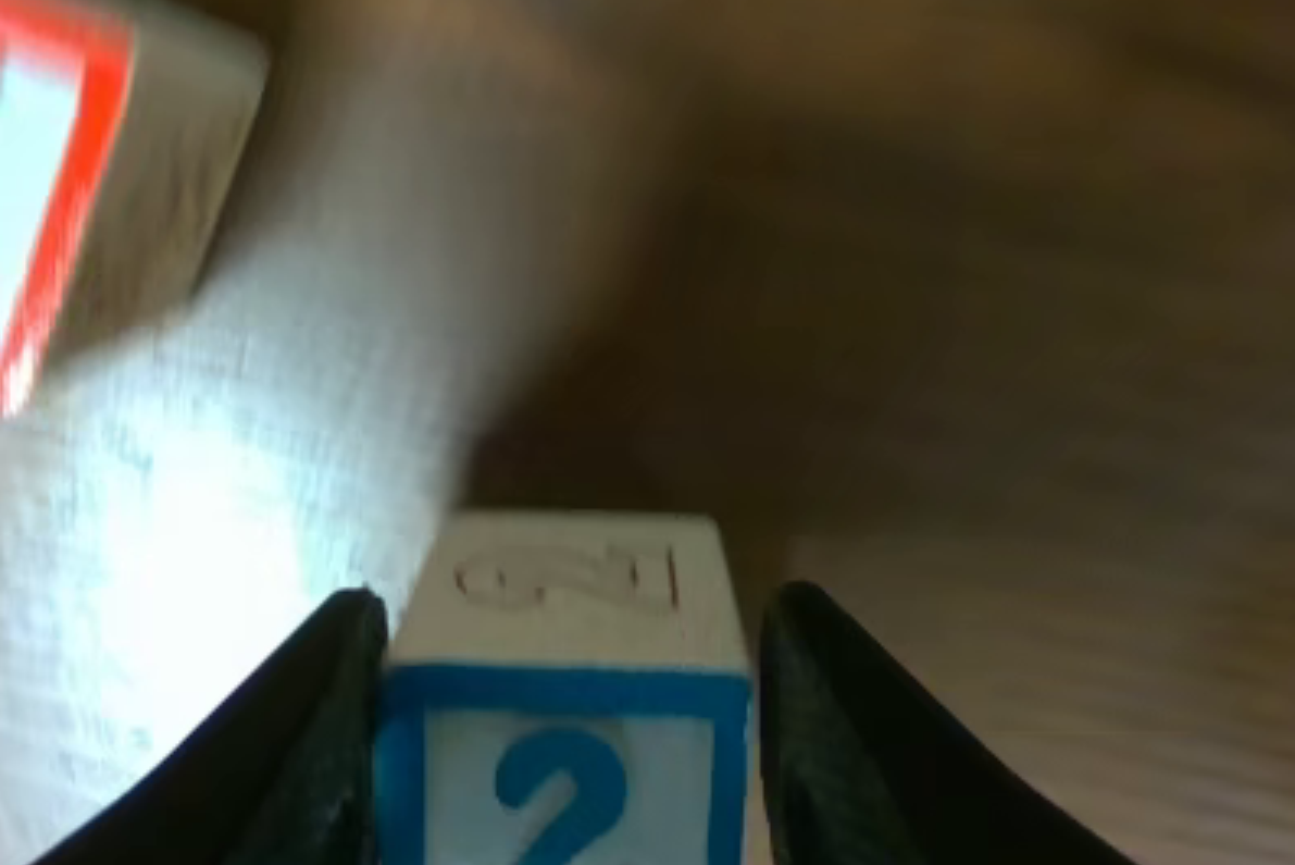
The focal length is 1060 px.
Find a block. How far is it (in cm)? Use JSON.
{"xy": [565, 680], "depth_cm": 8.1}
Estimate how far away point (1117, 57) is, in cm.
10.1
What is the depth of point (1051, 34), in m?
0.101
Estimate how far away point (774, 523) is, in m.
0.110
